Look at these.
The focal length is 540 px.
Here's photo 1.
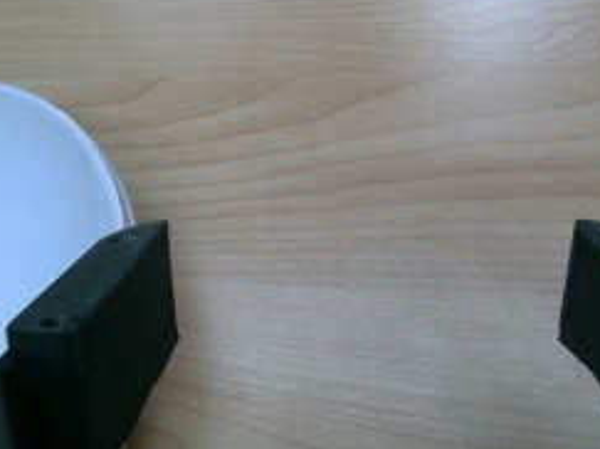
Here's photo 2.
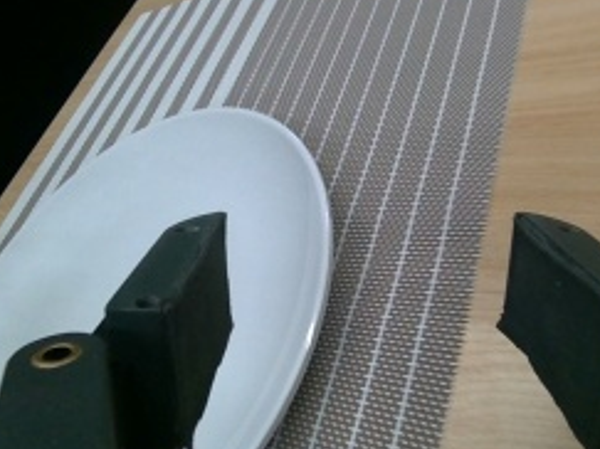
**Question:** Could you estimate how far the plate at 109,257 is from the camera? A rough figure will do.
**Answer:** Estimated at 10 in.

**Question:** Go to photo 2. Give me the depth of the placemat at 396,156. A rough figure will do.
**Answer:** 8 in or so.

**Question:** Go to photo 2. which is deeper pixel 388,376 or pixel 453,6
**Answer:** The more distant is pixel 453,6.

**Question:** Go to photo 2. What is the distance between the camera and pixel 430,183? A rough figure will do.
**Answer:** It's roughly 7 in from the lens.

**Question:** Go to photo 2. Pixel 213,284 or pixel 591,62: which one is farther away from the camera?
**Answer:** Looks like pixel 591,62.

